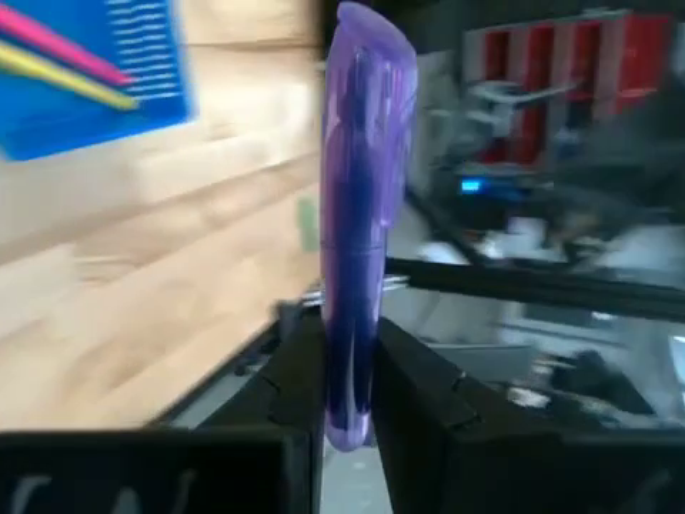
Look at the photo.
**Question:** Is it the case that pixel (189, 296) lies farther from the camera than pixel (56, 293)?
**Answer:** Yes

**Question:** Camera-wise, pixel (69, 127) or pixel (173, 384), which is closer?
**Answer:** pixel (69, 127)

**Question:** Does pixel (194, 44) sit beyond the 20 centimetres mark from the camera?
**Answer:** Yes

